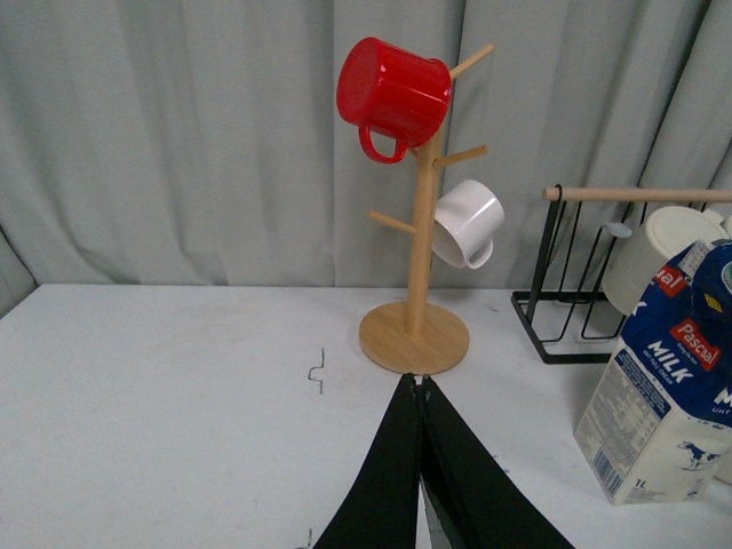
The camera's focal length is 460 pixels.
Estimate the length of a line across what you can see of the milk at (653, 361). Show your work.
Actual size ~ 17.4 cm
Edges: (653, 278), (653, 502)
Apparent size = 502 - 278 = 224 px
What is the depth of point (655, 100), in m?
0.483
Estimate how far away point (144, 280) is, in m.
0.610
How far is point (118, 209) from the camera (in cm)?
53.1
